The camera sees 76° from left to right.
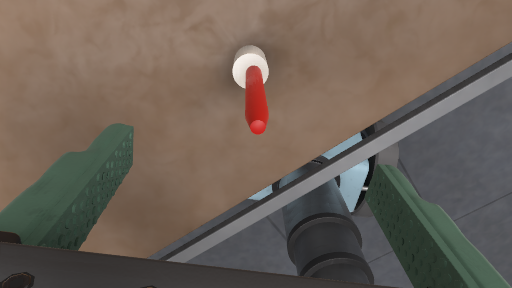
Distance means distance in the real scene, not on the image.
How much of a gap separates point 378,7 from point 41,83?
38.4 centimetres

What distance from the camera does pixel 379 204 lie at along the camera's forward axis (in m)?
0.146

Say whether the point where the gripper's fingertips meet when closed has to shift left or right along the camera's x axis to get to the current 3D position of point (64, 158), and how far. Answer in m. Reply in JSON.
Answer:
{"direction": "left", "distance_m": 0.064}

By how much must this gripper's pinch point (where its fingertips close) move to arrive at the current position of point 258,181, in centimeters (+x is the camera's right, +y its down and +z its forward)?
(0.3, 4.1, 28.7)

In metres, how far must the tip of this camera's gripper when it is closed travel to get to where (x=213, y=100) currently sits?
0.250

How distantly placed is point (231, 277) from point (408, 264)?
84 mm

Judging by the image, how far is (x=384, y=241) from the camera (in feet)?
5.034

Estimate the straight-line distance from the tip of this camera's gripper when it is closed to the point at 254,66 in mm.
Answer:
187

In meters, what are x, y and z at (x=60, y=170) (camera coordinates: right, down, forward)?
(-0.061, 0.008, 0.103)

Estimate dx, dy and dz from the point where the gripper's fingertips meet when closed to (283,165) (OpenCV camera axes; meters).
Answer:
(0.036, 0.019, 0.278)

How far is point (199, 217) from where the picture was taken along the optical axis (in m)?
0.462

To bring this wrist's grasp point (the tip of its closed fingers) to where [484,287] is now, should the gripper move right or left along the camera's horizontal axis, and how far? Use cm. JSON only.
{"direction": "right", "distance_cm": 6.2}

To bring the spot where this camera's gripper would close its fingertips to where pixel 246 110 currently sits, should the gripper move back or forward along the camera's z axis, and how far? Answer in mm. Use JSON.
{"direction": "forward", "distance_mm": 64}

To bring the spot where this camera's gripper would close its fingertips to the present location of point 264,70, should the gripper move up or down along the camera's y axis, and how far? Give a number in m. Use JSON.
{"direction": "up", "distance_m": 0.082}

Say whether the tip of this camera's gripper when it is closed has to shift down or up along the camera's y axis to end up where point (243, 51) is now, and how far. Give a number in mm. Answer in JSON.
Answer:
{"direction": "up", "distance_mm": 104}

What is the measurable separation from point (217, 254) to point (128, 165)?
4.902 feet

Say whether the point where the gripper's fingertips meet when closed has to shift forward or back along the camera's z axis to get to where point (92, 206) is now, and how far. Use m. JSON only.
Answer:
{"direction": "back", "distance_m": 0.044}

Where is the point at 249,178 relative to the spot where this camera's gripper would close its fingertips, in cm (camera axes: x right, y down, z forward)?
(-0.9, 3.7, 28.5)

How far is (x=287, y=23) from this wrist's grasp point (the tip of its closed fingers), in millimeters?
248

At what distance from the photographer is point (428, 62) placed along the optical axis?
0.377 m
